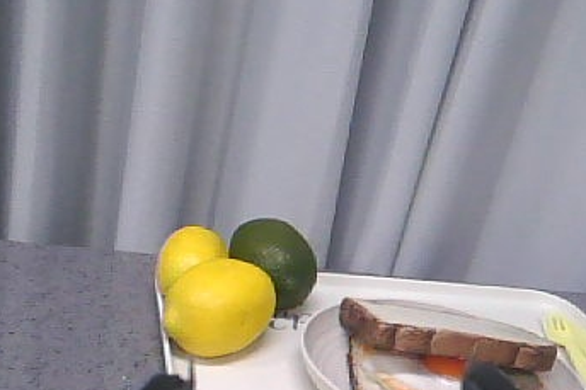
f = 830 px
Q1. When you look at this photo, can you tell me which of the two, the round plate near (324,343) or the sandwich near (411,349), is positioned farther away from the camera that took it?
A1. The farther one is the round plate.

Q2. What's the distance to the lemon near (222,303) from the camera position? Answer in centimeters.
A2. Approximately 54.6 cm.

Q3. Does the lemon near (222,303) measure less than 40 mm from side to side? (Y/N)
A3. N

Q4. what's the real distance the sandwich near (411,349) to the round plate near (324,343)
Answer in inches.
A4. roughly 4.0 in

